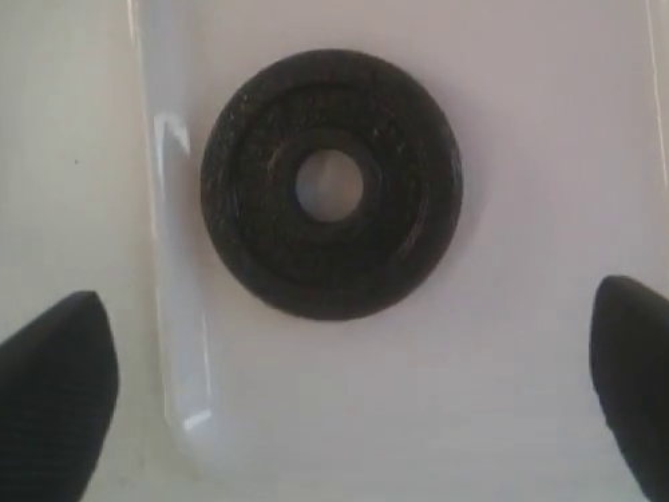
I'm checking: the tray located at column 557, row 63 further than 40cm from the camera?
No
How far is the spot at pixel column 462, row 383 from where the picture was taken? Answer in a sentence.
The camera depth at the spot at pixel column 462, row 383 is 23.8cm.
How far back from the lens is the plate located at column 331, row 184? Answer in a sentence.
The depth of the plate located at column 331, row 184 is 23.6cm.
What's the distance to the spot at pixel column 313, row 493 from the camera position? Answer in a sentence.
From where the picture was taken, the spot at pixel column 313, row 493 is about 24.6cm away.
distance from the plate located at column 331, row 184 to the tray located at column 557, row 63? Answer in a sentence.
A string stretched from the plate located at column 331, row 184 to the tray located at column 557, row 63 would measure 9.2cm.
